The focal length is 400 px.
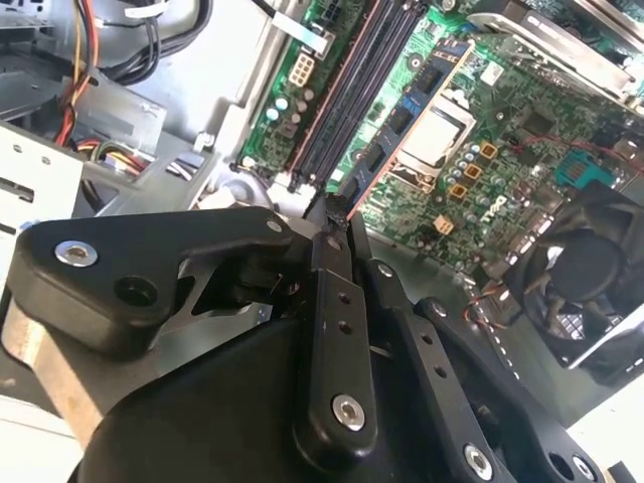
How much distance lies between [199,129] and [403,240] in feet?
0.624

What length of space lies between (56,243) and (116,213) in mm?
138

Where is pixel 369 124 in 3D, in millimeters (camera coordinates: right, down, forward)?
(36, -86, 294)

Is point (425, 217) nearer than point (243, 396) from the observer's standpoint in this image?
No

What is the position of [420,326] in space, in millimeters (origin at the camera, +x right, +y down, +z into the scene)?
(24, 21, 95)

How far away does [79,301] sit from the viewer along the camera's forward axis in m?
0.063

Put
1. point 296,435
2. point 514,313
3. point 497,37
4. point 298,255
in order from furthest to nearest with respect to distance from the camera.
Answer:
point 514,313 > point 497,37 > point 298,255 > point 296,435

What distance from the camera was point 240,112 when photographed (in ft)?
0.962

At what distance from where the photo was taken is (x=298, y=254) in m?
0.115

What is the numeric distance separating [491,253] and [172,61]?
0.300m

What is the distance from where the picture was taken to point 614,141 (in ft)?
0.934

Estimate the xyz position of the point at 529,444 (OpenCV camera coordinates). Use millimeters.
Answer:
(42, 41, 79)

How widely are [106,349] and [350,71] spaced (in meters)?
0.248

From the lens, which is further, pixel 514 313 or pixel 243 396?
pixel 514 313

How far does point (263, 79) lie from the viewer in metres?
0.287

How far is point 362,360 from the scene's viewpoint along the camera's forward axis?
2.98 inches

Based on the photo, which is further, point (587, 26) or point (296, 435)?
point (587, 26)

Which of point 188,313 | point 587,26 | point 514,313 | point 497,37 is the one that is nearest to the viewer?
point 188,313

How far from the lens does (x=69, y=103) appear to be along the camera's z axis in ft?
0.761

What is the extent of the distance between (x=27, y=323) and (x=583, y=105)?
346 mm

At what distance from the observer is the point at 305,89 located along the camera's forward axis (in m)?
0.274

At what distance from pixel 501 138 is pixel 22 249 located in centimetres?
31.0

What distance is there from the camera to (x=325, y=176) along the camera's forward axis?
1.003 ft
